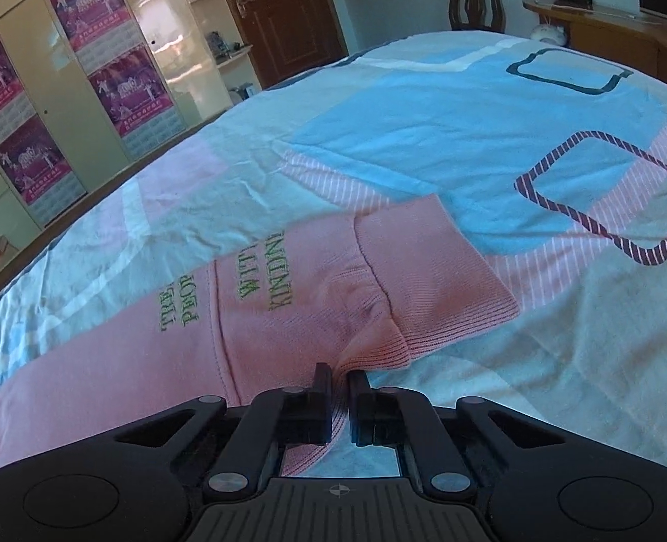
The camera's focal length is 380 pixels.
(1) If I'm looking through this camera, how far away is the ribbed cuff near column 436, row 281, in centimetres? Round it.
Solution: 18
(2) If I'm looking through this camera, how far away is pixel column 64, row 320, in centimetres? Round it.
Solution: 27
(3) If I'm looking through this camera, how far away is pixel column 634, row 161, in centimetres? Round it.
Solution: 19
(4) If I'm looking through this camera, how far away is the patterned bed sheet near column 568, row 316, in centimetres? Round it.
Solution: 15
(5) If I'm looking through this camera, how far away is the sleeve near column 320, row 296, in centimetres? Round it.
Solution: 20
